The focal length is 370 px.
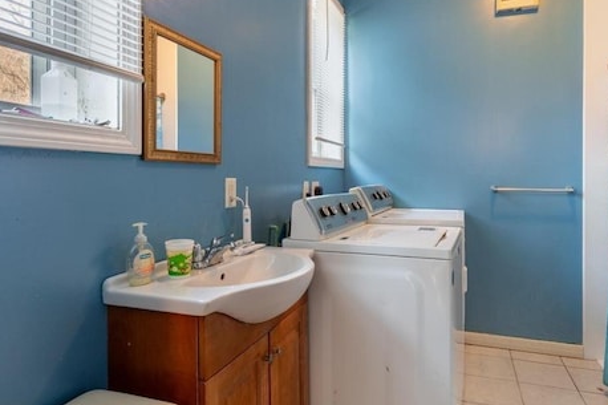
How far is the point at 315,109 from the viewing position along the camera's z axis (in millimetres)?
2328

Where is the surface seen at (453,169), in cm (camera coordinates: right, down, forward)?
(108, -24, 253)

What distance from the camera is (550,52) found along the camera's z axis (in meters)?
2.24

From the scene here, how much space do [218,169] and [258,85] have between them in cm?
49

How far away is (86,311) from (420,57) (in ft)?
8.15

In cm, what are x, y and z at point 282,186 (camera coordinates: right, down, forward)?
(-10, -9, 193)

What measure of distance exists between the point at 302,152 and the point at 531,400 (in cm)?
182

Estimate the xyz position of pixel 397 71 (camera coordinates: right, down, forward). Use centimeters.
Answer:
(71, -99, 265)

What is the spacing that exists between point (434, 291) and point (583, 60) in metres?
1.99

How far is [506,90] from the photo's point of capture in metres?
2.36

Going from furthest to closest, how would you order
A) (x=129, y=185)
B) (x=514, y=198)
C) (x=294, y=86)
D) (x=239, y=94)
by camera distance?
1. (x=514, y=198)
2. (x=294, y=86)
3. (x=239, y=94)
4. (x=129, y=185)

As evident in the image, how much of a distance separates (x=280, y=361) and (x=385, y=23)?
2.43m

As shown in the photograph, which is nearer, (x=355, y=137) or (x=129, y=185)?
(x=129, y=185)

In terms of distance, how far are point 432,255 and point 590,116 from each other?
5.71ft

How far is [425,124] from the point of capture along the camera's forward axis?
2.59 m

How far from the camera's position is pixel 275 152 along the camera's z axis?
1.86 metres

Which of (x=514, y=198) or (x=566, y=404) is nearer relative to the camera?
(x=566, y=404)

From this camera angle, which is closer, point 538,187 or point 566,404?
point 566,404

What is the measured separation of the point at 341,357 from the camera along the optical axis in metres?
1.50

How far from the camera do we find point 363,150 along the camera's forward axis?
280cm

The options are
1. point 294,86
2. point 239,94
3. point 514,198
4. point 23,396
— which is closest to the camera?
point 23,396

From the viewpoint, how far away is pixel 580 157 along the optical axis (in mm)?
2213

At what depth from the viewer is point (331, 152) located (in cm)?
267
